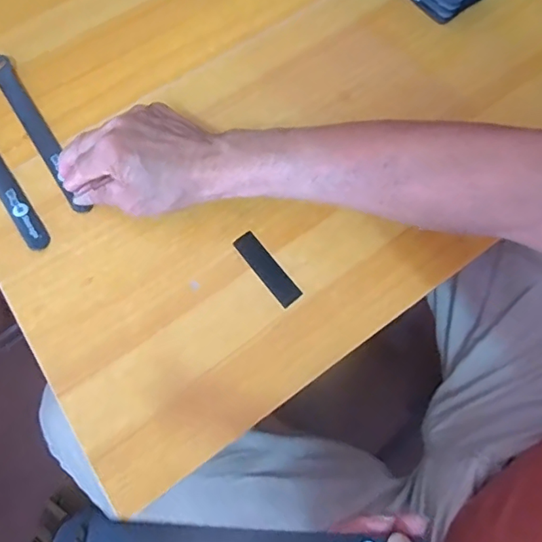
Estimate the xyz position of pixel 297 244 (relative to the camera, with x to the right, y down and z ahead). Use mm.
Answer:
(21, -25, 431)

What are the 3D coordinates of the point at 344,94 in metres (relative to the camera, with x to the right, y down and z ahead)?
(0.067, -0.167, 0.467)

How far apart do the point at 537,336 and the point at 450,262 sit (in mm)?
146

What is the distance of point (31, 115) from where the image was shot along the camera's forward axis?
458 mm

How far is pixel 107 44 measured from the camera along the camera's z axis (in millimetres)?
485

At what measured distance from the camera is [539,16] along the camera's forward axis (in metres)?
0.512

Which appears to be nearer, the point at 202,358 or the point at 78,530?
the point at 78,530

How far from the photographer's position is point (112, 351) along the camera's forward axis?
39.5 cm

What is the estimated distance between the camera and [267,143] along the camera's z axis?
37.0cm

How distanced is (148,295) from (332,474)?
0.704 ft

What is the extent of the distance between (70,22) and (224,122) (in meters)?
0.211

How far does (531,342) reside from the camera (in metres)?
0.496

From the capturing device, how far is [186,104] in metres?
0.464

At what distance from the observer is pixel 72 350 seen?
1.284 ft

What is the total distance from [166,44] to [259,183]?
22.5 cm

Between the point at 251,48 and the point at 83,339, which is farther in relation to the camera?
the point at 251,48

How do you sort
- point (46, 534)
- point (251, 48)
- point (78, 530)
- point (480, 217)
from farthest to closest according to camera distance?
point (46, 534) > point (251, 48) > point (480, 217) > point (78, 530)

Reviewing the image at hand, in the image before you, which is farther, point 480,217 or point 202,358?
point 202,358

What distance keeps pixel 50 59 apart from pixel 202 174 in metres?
0.243

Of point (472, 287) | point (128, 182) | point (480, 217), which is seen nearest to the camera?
point (480, 217)

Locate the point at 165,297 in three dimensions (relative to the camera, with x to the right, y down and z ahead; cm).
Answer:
(-8.7, 2.0, 41.2)

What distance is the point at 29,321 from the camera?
1.306 ft
